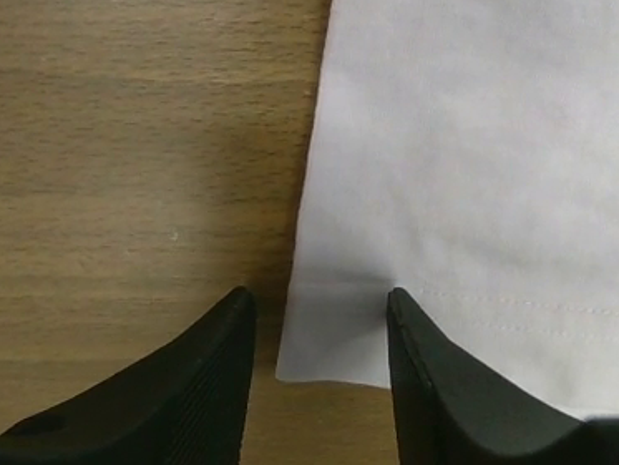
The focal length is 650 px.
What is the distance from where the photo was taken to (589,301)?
15.3 centimetres

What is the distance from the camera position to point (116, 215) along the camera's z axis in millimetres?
147

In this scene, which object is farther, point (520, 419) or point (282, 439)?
point (282, 439)

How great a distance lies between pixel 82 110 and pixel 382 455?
4.42 inches

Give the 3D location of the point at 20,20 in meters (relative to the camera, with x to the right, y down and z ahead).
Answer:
(-0.058, -0.043, 0.132)

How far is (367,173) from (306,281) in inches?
1.16

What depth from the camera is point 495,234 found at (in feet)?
0.484

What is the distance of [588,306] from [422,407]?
86mm

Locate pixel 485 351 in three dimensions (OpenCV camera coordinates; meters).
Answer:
(0.043, 0.029, 0.158)

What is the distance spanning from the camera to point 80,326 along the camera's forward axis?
15.8cm

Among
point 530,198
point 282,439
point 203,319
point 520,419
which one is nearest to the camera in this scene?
point 520,419

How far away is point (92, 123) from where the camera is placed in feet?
0.459

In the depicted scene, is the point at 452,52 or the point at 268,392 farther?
the point at 268,392

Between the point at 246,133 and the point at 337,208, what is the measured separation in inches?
1.02

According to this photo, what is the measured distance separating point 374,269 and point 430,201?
2.1 cm

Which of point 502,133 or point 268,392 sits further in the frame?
point 268,392

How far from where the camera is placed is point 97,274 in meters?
0.153

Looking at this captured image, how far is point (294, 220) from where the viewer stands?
5.79 inches

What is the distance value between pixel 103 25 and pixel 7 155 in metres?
0.036

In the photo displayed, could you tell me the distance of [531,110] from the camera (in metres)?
0.137

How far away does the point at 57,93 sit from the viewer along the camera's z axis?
0.452 feet

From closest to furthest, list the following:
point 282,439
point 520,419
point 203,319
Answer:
point 520,419 < point 203,319 < point 282,439

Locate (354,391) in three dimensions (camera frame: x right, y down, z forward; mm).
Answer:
(11, 40, 163)
